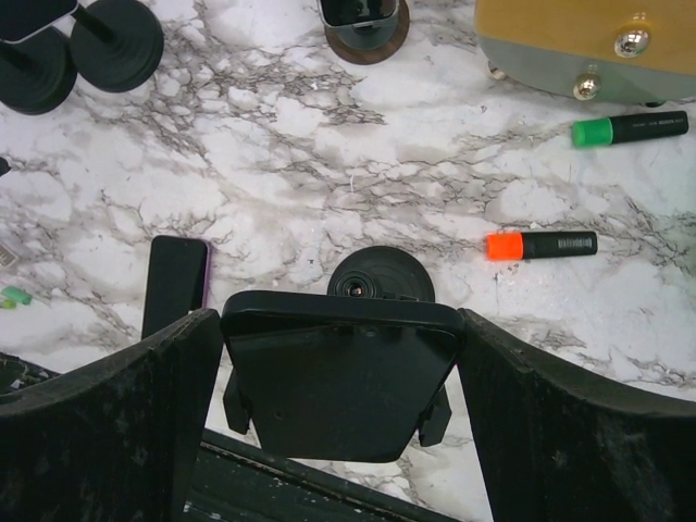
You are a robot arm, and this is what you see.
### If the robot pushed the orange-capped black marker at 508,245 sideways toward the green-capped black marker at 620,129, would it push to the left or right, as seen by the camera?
right

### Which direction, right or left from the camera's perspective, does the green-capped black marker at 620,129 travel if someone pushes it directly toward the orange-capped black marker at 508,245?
left

